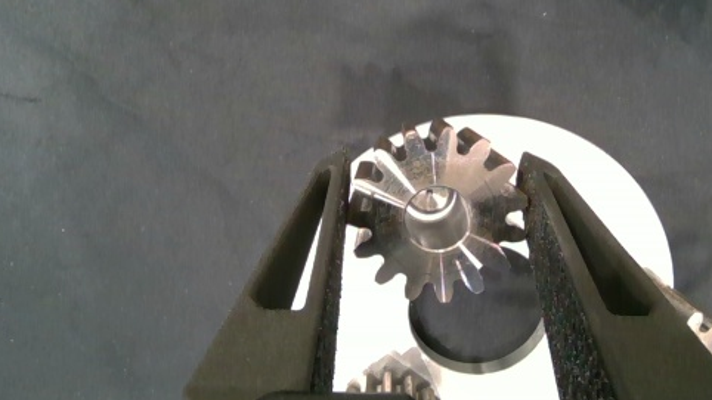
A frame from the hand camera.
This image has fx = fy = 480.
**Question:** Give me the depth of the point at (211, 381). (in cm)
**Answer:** Estimated at 6.9 centimeters.

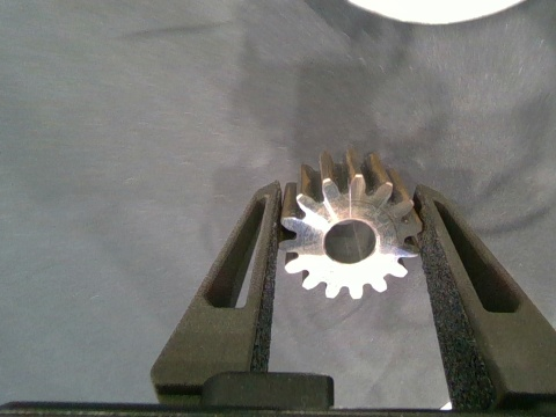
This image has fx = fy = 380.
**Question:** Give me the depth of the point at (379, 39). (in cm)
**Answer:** Estimated at 13.3 centimeters.

